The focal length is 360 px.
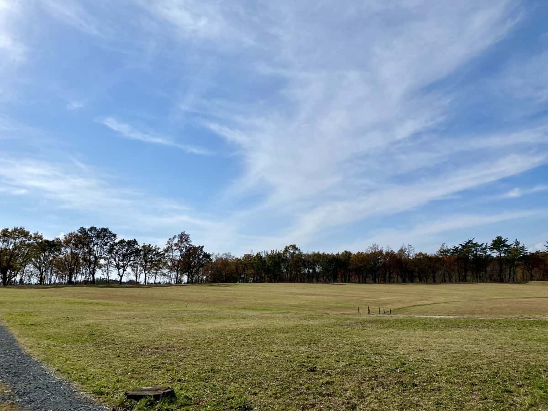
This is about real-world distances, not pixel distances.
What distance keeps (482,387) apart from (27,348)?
1929 cm

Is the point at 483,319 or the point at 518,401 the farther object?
the point at 483,319

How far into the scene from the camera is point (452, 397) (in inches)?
432

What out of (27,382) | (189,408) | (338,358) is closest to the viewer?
(189,408)

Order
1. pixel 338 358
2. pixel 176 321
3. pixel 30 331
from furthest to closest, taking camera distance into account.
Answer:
1. pixel 176 321
2. pixel 30 331
3. pixel 338 358

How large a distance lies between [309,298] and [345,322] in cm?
3530

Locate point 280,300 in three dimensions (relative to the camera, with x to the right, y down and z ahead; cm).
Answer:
(102, 1577, 5916)

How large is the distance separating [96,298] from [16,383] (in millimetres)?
51710

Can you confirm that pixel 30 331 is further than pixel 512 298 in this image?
No

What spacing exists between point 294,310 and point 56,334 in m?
27.9

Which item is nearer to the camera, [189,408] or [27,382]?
[189,408]

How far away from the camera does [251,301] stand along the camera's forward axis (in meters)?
56.0

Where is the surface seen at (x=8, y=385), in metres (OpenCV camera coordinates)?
(-8.41, 5.70, 11.34)

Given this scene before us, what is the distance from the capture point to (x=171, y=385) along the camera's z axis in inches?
459

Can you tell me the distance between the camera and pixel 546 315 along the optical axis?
36.9m

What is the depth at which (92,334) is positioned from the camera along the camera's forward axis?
20938mm

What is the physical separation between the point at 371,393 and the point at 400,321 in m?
21.4

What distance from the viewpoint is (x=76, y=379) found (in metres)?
12.0

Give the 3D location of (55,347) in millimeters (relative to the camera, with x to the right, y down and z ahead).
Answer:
(-10506, 6817, 17172)

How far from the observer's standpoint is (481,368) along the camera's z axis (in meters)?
13.9

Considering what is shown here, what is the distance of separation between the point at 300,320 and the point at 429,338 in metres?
12.1

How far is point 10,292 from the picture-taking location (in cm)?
6812

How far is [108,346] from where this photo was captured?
17.7 meters
